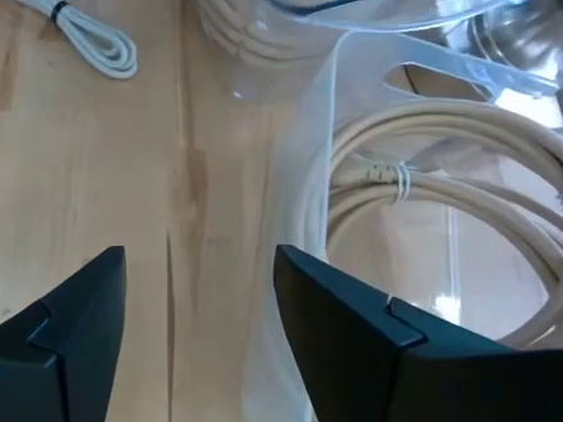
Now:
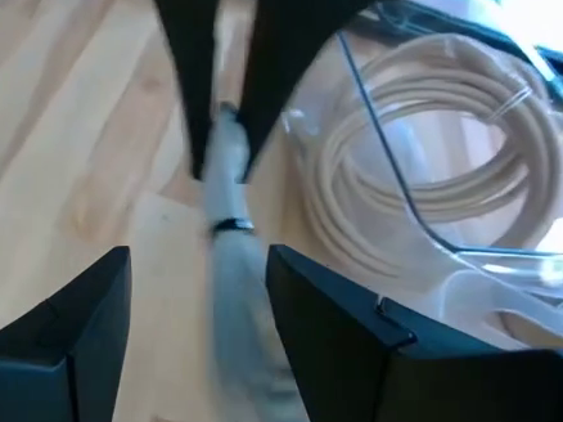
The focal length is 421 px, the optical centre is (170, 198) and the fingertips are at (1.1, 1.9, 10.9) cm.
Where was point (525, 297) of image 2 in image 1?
[417, 43]
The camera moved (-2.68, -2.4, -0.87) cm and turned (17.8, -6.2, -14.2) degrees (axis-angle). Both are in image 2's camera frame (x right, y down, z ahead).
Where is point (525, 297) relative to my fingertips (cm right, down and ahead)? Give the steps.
Match in image 1: (417, 43)
Lens distortion: small
With the camera's turn undone = (417, 43) rotated by (-17.8, 6.2, 14.2) degrees = (486, 245)
Shift in y = 245 − 297 = -52 px
Pixels from centre = 245 − 198 = 47 px
Depth = (focal length × move down − pixels from centre × move ahead) / shift = (421 × (-2.4) − 47 × (-0.87)) / (-52) = (-1010.4 − (-40.89)) / (-52) = -969.51 / (-52) = 18.6 cm
Right of the camera ≈ 15.9 cm
Down from the camera ≈ 4.4 cm
Offset = (right, down, depth) − fingertips = (15.9, 4.4, 18.6) − (1.1, 1.9, 10.9) = (14.8, 2.5, 7.7) cm
Between the fingers? no
